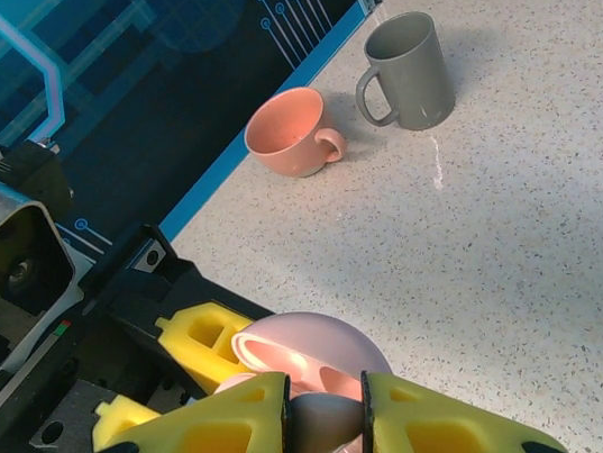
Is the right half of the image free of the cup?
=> No
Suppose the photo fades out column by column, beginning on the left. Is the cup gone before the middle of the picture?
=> No
